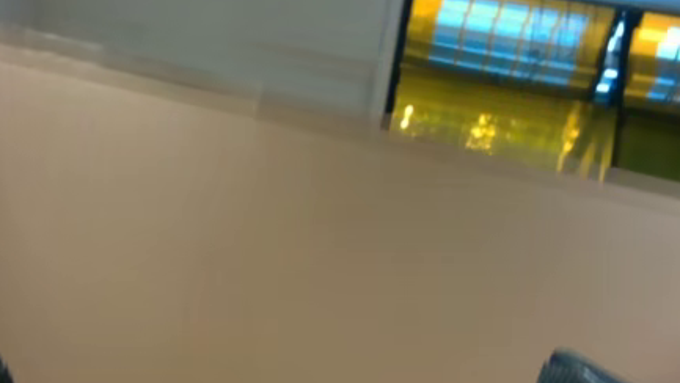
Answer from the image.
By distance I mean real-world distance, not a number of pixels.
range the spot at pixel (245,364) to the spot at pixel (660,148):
245.7 centimetres.
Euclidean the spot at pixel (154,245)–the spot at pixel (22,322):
25.2 centimetres.
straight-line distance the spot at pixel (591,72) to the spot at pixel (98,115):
237.9 centimetres.
